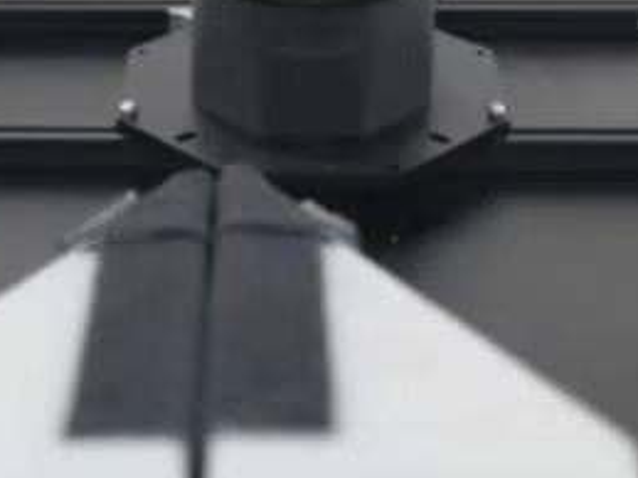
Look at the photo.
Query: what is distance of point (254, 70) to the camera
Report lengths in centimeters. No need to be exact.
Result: About 77cm.
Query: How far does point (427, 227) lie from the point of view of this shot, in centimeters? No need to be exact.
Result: Its depth is about 76cm.
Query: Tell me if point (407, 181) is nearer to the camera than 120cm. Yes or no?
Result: yes
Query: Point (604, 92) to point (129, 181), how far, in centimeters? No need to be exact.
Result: About 28cm apart.
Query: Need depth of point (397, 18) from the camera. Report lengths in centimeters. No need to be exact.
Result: I'd say 77cm.
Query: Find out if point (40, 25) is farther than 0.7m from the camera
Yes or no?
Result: yes
